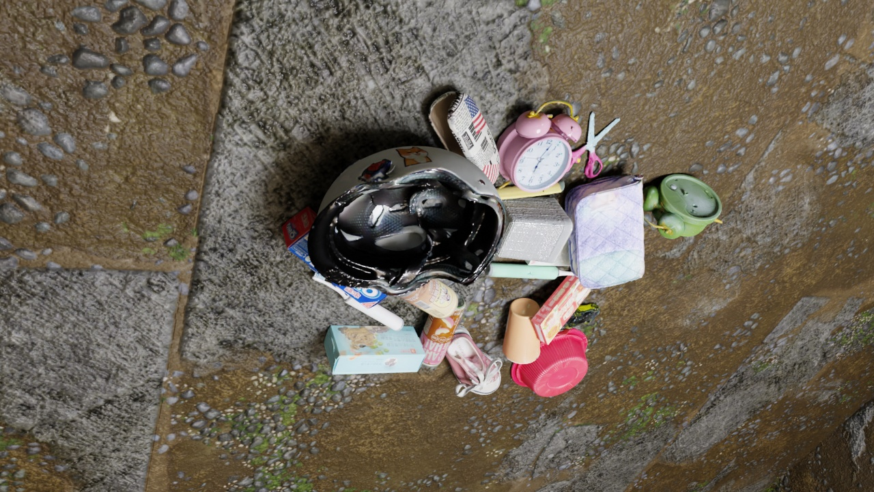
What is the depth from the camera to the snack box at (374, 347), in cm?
114.1
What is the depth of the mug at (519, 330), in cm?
126.5
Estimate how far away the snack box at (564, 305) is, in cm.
123.9
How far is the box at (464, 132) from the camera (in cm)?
90.8
